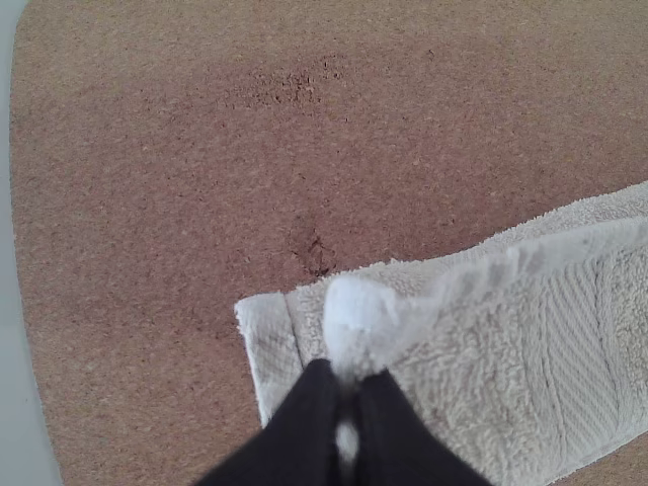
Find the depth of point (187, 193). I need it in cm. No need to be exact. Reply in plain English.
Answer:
The z-distance from the camera to point (187, 193) is 20 cm.
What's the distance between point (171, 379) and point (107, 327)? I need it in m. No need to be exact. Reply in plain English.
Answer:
The Euclidean distance from point (171, 379) to point (107, 327) measures 0.03 m.
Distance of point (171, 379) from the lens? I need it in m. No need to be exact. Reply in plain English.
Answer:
Looking through the camera, point (171, 379) is about 0.19 m away.
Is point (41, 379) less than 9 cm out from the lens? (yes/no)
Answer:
no
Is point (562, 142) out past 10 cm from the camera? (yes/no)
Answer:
yes
